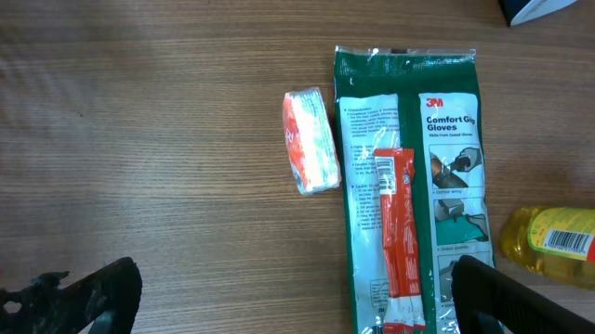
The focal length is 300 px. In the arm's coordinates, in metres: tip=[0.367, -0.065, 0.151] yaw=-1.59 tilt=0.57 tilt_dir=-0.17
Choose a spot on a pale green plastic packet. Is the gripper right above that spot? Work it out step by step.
Pale green plastic packet: at (407, 103)
Where the gripper would land: (277, 227)
Gap right in the image ≈ 0.112 m
Gap up in the image ≈ 0.109 m
Image right, in the arm's axes = (cos(yaw), sin(yaw)) = (cos(-1.59), sin(-1.59)) = (-0.019, -1.000)
Image up, in the arm's axes = (-sin(yaw), cos(yaw)) = (1.000, -0.019)
Move = gap right · image right + gap up · image up = 0.112 · (-0.019, -1.000) + 0.109 · (1.000, -0.019) = (0.107, -0.114) m
New position = tip + move = (0.367, -0.065) + (0.107, -0.114) = (0.474, -0.179) m
Length of the move = √(0.107² + (-0.114)²) = 0.156 m
Lined up (within 0.02 m)? 0.156 ≥ 0.02, so no
